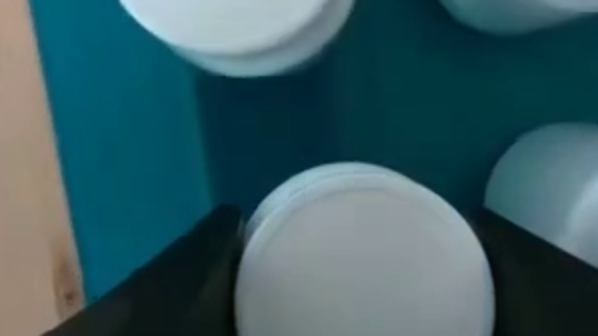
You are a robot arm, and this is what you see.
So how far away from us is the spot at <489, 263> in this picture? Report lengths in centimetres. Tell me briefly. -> Roughly 9.1 centimeters.
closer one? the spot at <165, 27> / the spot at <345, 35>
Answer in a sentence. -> That would be the spot at <165, 27>.
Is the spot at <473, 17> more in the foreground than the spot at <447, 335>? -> No.
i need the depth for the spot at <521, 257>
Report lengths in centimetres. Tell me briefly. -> Roughly 8.5 centimeters from the viewpoint.
